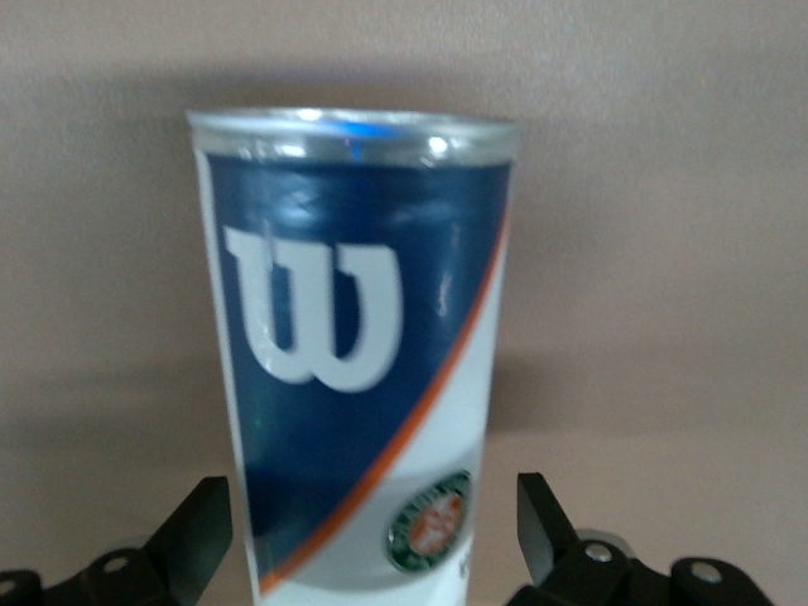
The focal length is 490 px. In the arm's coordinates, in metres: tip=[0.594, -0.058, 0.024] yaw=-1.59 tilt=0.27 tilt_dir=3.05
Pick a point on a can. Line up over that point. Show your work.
Can: at (357, 221)
Going straight down, the gripper lands at: (374, 482)
Error right in the image ≈ 0.002 m
Error up in the image ≈ 0.095 m
Image right, in the arm's axes = (cos(yaw), sin(yaw)) = (cos(-1.59), sin(-1.59)) = (-0.019, -1.000)
Image up, in the arm's axes = (-sin(yaw), cos(yaw)) = (1.000, -0.019)
Move = error right · image right + error up · image up = 0.002 · (-0.019, -1.000) + 0.095 · (1.000, -0.019) = (0.095, -0.004) m
New position = tip + move = (0.594, -0.058) + (0.095, -0.004) = (0.689, -0.062) m
Length of the move = √(0.095² + (-0.004)²) = 0.095 m
Lined up before the move (within 0.02 m)? 0.095 ≥ 0.02, so no
